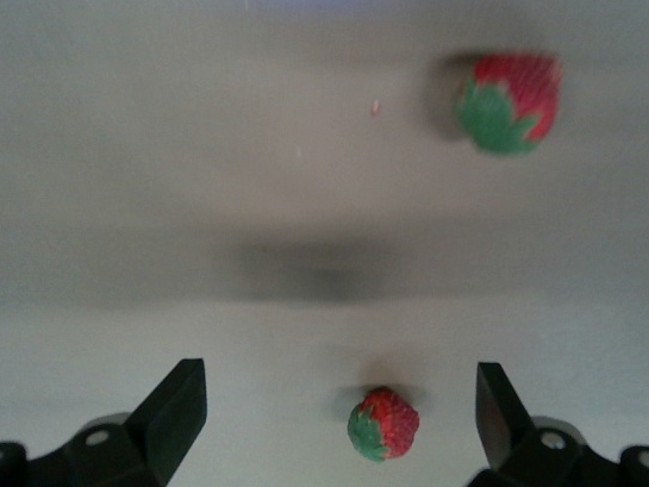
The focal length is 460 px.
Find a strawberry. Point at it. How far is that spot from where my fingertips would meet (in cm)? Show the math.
Where the fingertips would meet: pixel (345, 370), depth ≈ 16.4 cm
Strawberry: pixel (385, 422), depth ≈ 22.5 cm
Forward = object depth − fingertip depth = 22.5 − 16.4 = 6.1 cm
Right of the fingertips ≈ 1.5 cm
Down from the fingertips ≈ 4.8 cm
Straight-line distance = √(forward² + right² + down²) = √(6.1² + 1.5² + 4.8²) = 7.9 cm
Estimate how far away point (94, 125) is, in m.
0.162
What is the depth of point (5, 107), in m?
0.158
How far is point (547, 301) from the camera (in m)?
0.212
